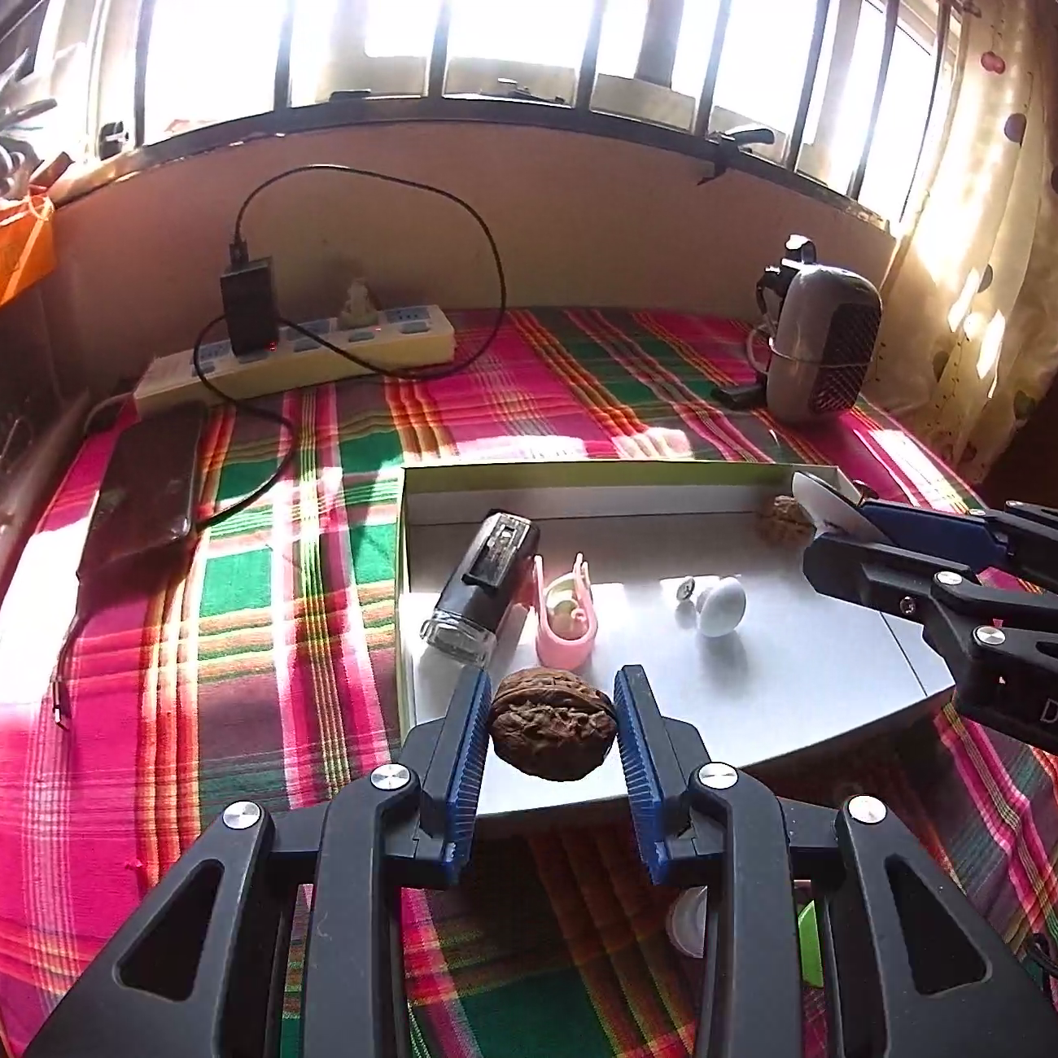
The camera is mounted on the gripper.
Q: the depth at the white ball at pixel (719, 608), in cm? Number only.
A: 19.6
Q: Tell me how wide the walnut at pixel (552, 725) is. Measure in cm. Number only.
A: 2.8
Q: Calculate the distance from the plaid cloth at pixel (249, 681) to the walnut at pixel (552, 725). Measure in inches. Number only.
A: 5.3
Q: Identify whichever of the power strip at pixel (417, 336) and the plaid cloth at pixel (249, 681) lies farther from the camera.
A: power strip
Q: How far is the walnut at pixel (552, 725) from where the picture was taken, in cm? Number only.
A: 10.4
